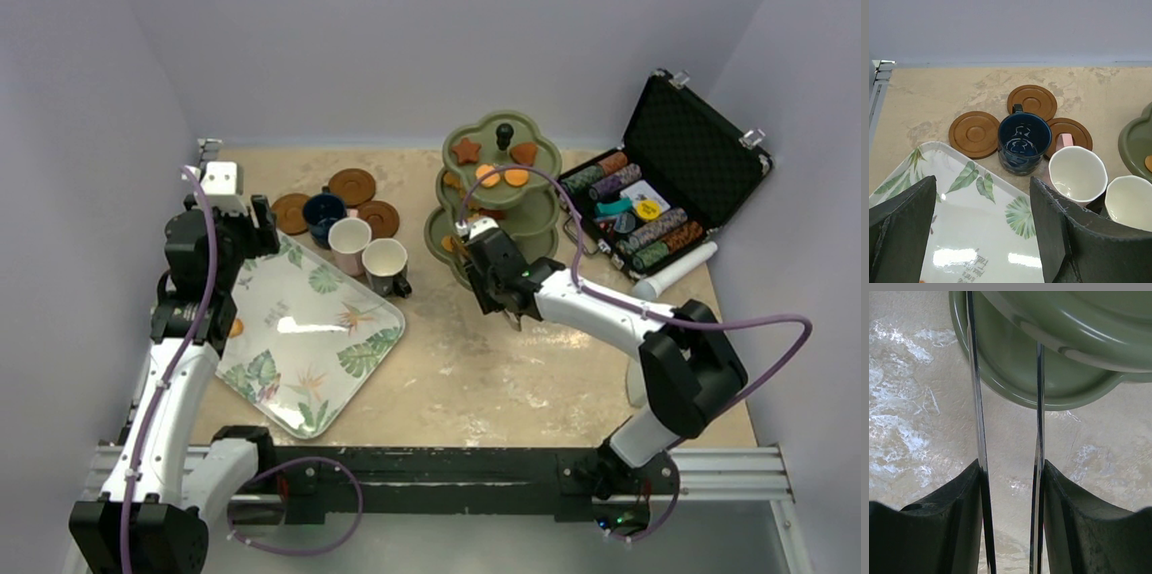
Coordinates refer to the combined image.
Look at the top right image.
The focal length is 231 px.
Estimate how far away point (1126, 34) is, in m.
0.544
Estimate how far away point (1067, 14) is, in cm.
50.0
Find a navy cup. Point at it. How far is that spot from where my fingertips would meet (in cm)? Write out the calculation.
Where the fingertips would meet: pixel (982, 181), depth ≈ 14.8 cm
Navy cup: pixel (1023, 141), depth ≈ 43.4 cm
Forward = object depth - fingertip depth = 43.4 - 14.8 = 28.6 cm
Right of the fingertips ≈ 6.2 cm
Down from the fingertips ≈ -2.7 cm
Straight-line distance = √(forward² + right² + down²) = √(28.6² + 6.2² + (-2.7)²) = 29.4 cm
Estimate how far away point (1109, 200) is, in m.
0.303
